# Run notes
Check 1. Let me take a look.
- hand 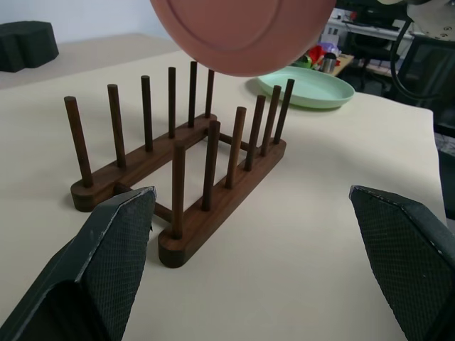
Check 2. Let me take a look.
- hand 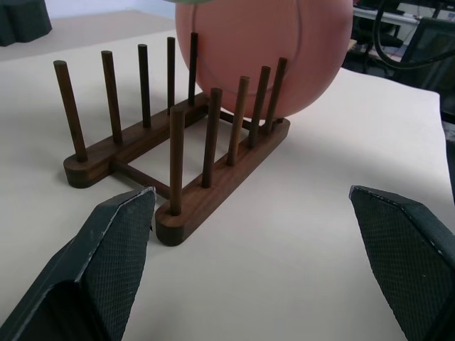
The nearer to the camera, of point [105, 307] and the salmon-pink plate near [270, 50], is point [105, 307].
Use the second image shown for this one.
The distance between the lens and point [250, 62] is 0.28m.
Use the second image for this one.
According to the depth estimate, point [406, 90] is 0.54m from the camera.
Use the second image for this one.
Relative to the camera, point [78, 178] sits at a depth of 0.22m.
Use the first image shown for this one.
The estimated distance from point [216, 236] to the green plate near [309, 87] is 0.45m.
